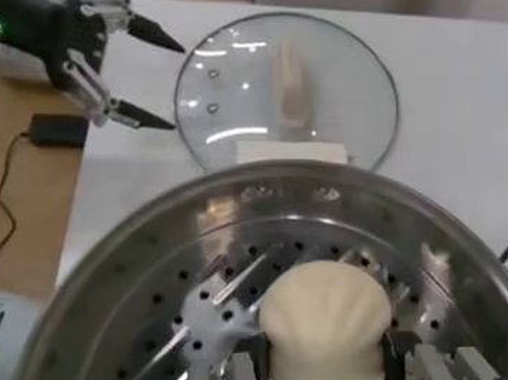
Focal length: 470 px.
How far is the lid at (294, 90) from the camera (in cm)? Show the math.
True size ~ 27.5 cm
Edge pixels: (176, 92), (395, 90)
Size in pixels = sqrt((395 - 176)**2 + (92 - 90)**2) = 219 px
Distance from the camera = focal length * true size / size in pixels = 470 * 27.5 / 219 = 59.0 cm
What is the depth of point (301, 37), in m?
0.620
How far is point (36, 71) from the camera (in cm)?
144.0
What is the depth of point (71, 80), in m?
0.399
